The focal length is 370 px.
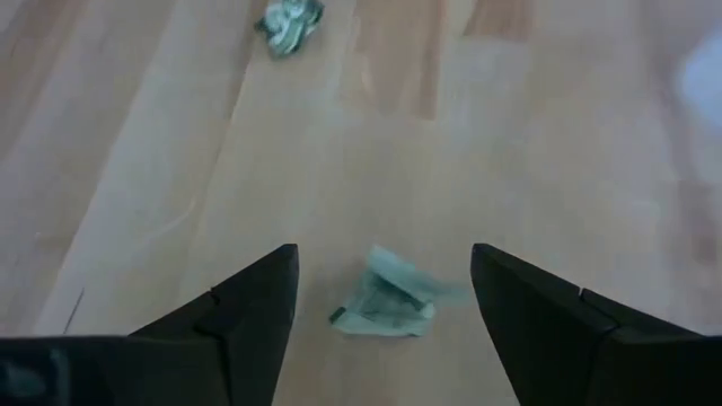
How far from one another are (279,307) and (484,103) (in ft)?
0.406

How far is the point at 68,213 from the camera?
14.4cm

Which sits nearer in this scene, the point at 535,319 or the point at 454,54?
the point at 535,319

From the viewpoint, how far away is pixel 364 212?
0.142m

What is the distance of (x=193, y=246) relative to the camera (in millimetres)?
138

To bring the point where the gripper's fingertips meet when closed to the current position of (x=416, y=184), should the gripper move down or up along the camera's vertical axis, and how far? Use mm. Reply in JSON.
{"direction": "up", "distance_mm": 25}

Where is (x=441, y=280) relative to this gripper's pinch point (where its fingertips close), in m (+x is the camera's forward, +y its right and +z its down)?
(0.023, 0.020, 0.010)

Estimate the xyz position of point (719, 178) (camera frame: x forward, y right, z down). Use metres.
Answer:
(0.145, 0.144, -0.009)

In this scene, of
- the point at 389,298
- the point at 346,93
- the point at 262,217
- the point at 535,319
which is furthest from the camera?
the point at 346,93

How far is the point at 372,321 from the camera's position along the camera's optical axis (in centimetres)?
11.9

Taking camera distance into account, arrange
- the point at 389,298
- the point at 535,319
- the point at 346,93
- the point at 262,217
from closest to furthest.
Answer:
the point at 535,319, the point at 389,298, the point at 262,217, the point at 346,93

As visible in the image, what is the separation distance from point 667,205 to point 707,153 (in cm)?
3.2

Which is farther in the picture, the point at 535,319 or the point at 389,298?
the point at 389,298

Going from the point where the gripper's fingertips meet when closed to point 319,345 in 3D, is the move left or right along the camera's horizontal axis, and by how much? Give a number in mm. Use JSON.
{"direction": "left", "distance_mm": 23}

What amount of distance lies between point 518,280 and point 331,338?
0.227ft

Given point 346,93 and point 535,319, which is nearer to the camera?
point 535,319

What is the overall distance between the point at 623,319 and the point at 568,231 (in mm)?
82

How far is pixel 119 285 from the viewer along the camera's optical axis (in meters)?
0.133

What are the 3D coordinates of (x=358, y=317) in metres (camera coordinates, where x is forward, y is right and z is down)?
(0.121, 0.000, 0.038)

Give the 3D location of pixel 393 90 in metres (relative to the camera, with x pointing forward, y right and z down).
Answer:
(0.162, 0.016, -0.049)

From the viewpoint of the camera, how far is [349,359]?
124 mm

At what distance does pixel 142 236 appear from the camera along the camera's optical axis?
140mm

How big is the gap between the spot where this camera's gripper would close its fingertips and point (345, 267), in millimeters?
30

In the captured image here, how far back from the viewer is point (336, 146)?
0.153 meters

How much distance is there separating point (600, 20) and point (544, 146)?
0.259ft

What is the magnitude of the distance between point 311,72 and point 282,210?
2.62 inches

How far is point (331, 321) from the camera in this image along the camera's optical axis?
12.8 cm
